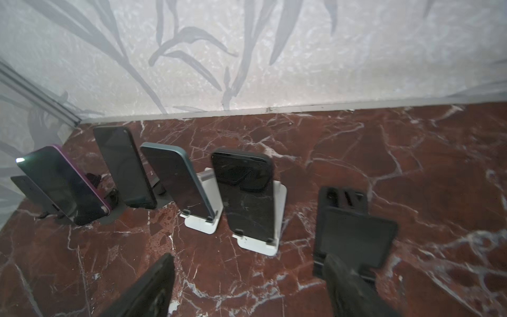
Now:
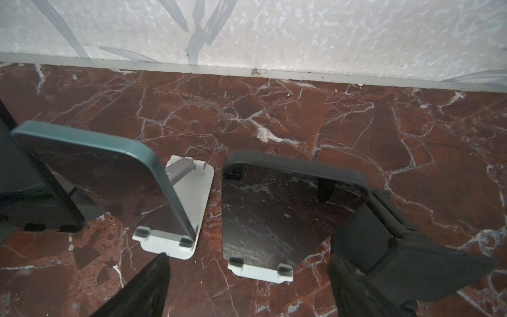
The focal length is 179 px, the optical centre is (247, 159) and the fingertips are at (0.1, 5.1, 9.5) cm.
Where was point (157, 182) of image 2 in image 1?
[190, 172]
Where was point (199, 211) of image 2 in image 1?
[220, 203]
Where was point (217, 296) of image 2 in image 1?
[228, 261]
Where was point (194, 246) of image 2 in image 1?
[215, 225]
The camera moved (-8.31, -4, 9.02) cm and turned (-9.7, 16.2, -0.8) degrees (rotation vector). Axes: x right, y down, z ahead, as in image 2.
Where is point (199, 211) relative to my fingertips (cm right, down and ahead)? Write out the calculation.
In image 1: (220, 203)
Lens distortion: small
Corrected for the turn = (220, 203) rotated by (9.7, -16.2, 0.8) degrees = (165, 173)
Parallax in y = 173 - 211 = -38 px
Pixels from centre = 173 - 159 = 14 px
Depth = (focal length × move down - pixels from centre × move ahead) / parallax = (179 × (-4) - 14 × 9.02) / (-38) = (-716 - 126.28) / (-38) = -842.28 / (-38) = 22.2 cm
Right of the camera ≈ -6.0 cm
Down from the camera ≈ 6.0 cm
From the fingertips = (right, down, depth) - fingertips = (-6.0, 6.0, 22.2) - (0.1, 5.1, 9.5) = (-6.1, 0.9, 12.7) cm
If I closed now, would that point be between the fingertips? no
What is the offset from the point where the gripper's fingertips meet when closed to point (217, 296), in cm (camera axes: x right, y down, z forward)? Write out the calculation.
In image 1: (228, 261)
Lens distortion: small
Corrected for the turn = (228, 261) rotated by (9.7, -16.2, 0.8) degrees = (176, 229)
Parallax in y = 229 - 296 = -67 px
Pixels from centre = 229 - 159 = 70 px
Depth = (focal length × move down - pixels from centre × move ahead) / parallax = (179 × (-4) - 70 × 9.02) / (-67) = (-716 - 631.4) / (-67) = -1347.4 / (-67) = 20.1 cm
Right of the camera ≈ -3.4 cm
Down from the camera ≈ 14.3 cm
From the fingertips = (right, down, depth) - fingertips = (-3.4, 14.3, 20.1) - (0.1, 5.1, 9.5) = (-3.5, 9.2, 10.6) cm
If I closed now, would that point be between the fingertips? no
